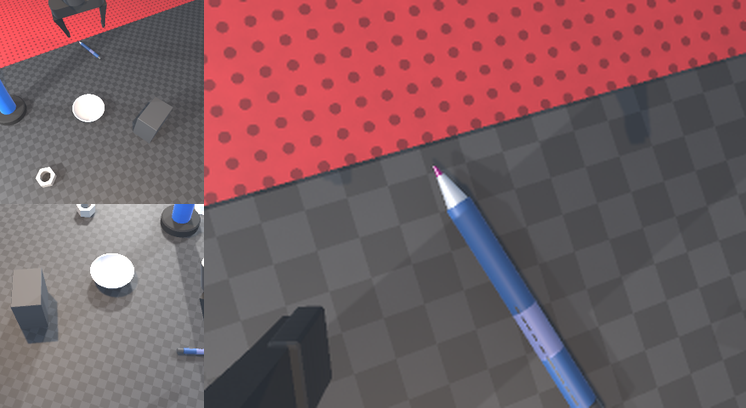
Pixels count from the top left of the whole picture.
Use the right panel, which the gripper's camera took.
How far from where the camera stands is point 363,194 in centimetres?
21.1

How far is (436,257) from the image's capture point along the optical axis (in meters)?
0.213

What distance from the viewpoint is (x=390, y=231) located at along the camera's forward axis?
21.2cm

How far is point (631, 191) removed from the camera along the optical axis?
0.737 feet

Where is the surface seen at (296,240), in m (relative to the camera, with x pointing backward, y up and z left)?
(-0.207, -0.013, 0.064)

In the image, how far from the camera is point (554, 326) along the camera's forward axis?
0.217m

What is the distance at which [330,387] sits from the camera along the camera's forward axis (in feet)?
0.674

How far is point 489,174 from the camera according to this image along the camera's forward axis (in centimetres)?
21.8

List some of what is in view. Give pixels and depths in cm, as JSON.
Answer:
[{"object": "pen", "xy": [523, 308], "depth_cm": 20.5}]

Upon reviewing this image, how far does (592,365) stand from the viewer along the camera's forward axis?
0.714 ft

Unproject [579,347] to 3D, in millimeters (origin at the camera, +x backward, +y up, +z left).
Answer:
(-217, -56, -41)
